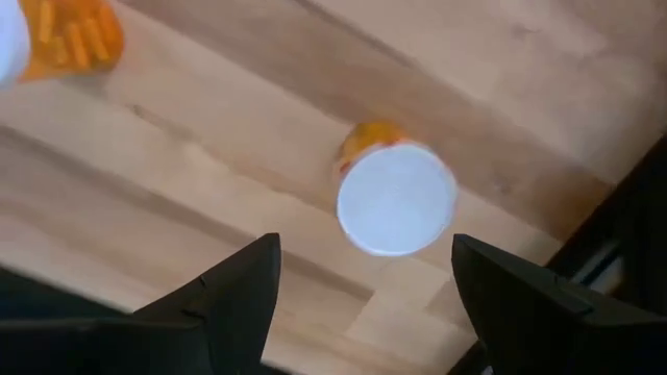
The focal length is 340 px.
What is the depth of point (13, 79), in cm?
11.5
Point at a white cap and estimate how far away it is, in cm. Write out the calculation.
Location: (397, 193)
Edge pixels: (342, 227), (451, 173)
Apparent span = sqrt((451 - 342)^2 + (227 - 173)^2) = 122 px
Actual span: about 4.6 cm
Depth = focal length * actual span / apparent span = 340 * 4.6 / 122 = 12.8 cm
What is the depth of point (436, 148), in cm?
19.4
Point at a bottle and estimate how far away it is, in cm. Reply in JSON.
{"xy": [60, 34], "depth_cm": 15.1}
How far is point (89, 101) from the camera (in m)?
0.183
